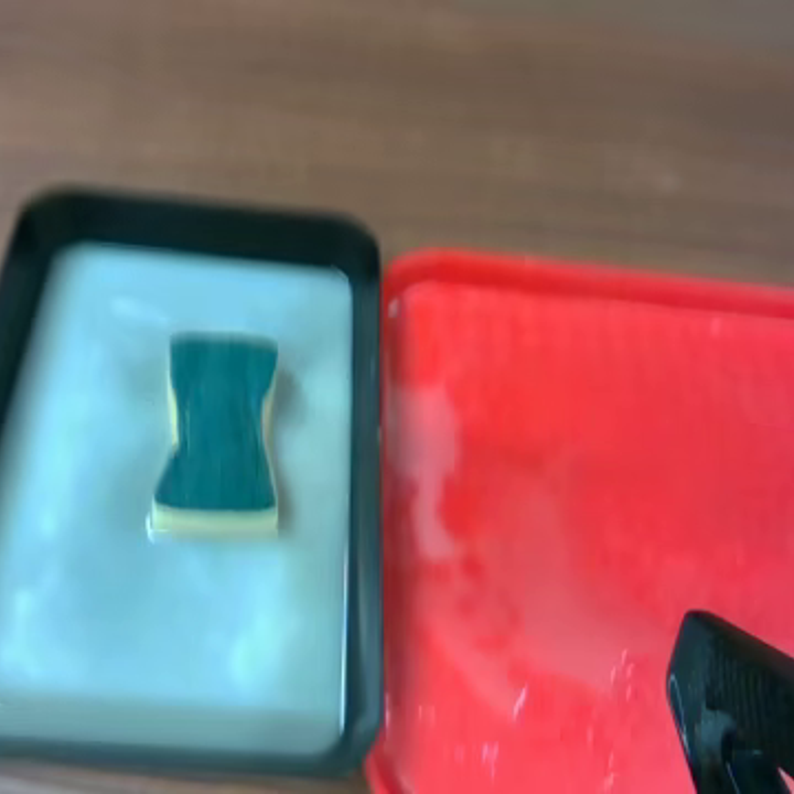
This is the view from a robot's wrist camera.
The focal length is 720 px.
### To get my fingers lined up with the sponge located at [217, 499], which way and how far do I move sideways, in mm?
41 to the left

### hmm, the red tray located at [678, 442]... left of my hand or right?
right

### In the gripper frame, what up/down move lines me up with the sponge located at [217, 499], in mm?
101 down

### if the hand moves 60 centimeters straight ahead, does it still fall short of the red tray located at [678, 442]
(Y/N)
N

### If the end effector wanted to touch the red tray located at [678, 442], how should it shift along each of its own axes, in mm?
194 to the right, then 115 down, then 261 forward

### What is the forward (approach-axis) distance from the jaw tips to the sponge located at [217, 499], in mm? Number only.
185

